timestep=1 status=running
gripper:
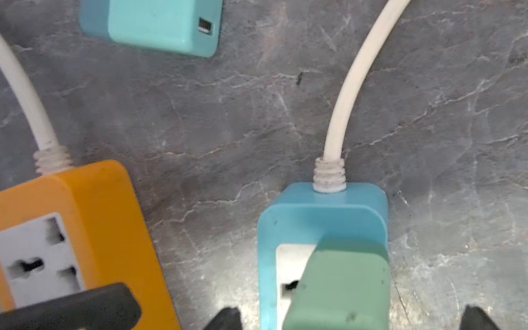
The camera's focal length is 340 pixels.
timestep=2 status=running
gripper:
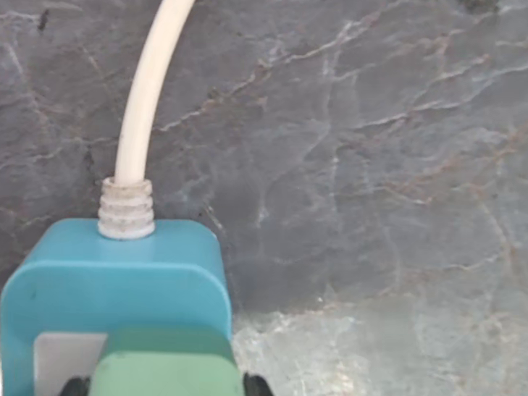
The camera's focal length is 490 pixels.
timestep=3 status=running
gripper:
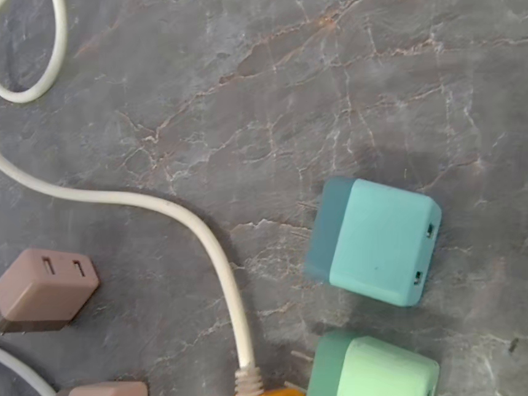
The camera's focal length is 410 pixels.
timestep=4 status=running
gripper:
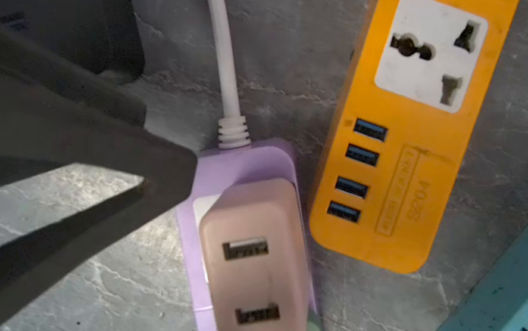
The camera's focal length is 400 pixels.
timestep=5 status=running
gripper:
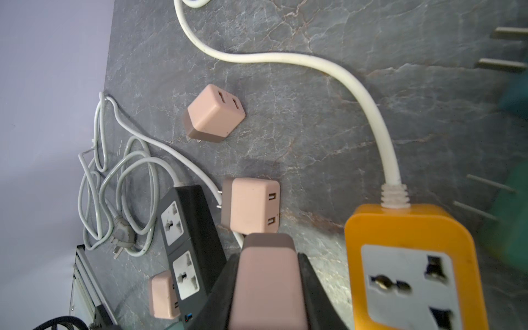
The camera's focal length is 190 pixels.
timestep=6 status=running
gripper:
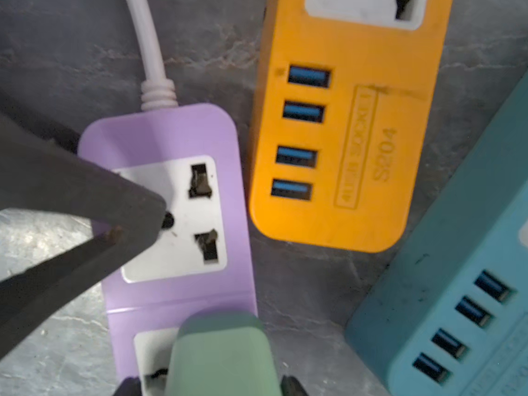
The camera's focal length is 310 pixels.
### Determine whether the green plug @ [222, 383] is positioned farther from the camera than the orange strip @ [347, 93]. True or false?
false

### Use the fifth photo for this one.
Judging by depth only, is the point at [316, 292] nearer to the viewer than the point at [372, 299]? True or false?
true

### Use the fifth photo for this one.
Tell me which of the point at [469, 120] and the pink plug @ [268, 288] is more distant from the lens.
point at [469, 120]

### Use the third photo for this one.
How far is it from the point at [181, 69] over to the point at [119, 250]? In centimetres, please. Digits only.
11.1

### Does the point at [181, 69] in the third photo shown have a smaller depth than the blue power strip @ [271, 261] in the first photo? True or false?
false

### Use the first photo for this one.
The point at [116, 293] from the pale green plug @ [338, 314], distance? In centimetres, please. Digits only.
8.5

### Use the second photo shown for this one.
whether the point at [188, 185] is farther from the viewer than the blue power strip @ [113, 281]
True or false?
true

